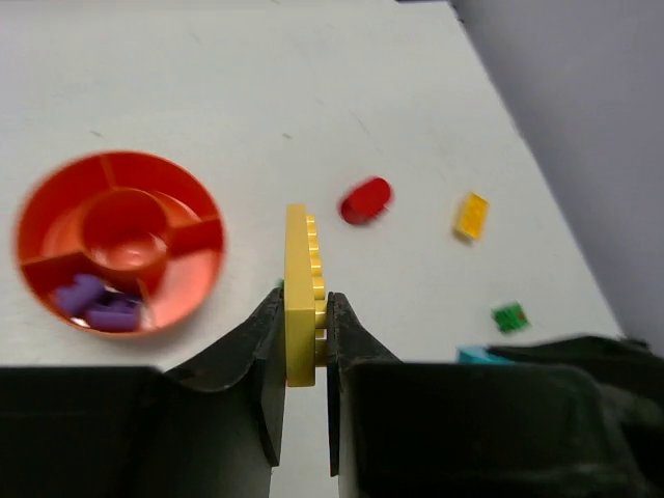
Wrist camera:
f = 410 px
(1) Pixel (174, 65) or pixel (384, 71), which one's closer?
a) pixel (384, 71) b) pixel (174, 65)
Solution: b)
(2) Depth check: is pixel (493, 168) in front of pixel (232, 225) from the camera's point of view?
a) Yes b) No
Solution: b)
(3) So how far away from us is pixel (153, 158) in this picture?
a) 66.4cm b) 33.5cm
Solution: b)
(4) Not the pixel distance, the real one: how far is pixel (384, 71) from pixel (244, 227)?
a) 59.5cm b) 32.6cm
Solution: b)
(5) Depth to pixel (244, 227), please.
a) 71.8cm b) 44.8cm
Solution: b)
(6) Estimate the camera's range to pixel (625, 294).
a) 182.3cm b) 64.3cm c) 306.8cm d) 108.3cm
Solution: b)
